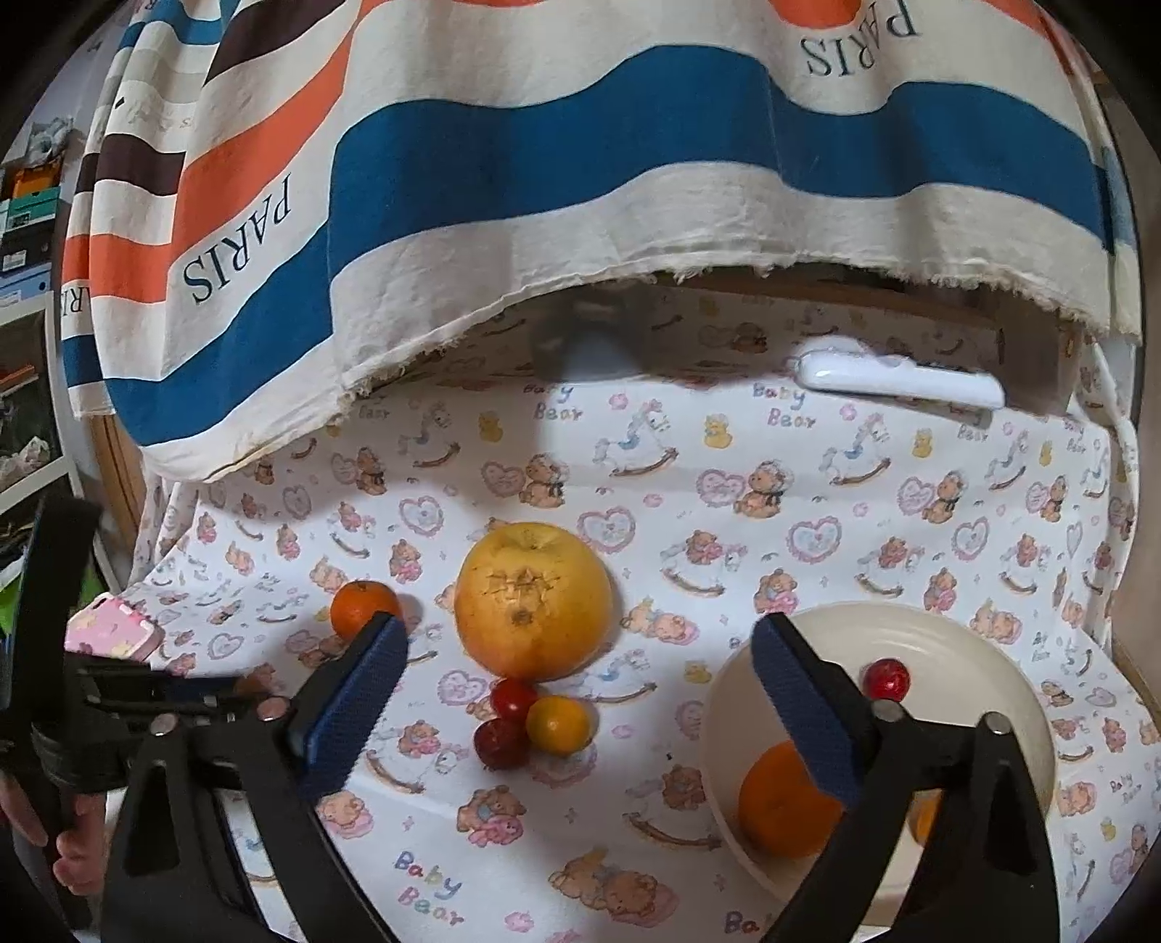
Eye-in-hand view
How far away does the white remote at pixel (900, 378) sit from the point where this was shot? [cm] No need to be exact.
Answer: 20
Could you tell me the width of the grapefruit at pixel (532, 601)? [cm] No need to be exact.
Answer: 8
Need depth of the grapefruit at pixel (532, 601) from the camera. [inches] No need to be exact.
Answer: 8
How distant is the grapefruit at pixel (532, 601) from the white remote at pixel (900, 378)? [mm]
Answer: 232
